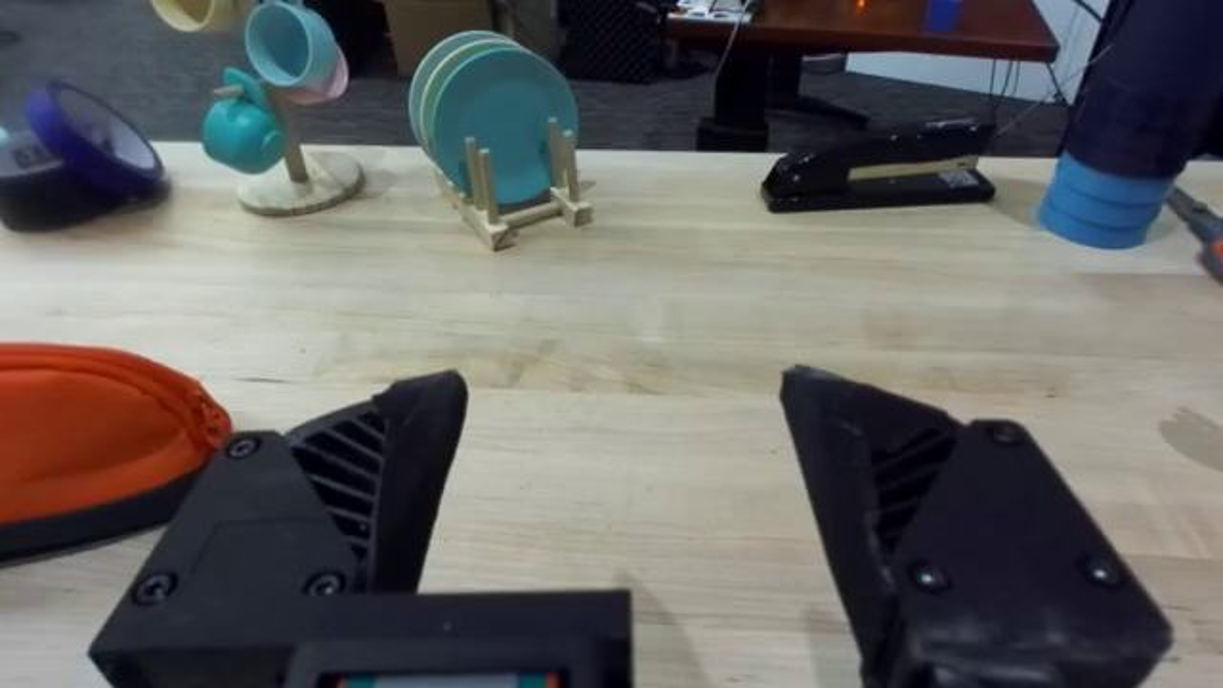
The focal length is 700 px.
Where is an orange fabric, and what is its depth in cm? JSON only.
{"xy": [111, 423], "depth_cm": 30.3}
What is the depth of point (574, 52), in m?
3.065
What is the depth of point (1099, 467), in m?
0.357
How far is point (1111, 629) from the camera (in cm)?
9.6
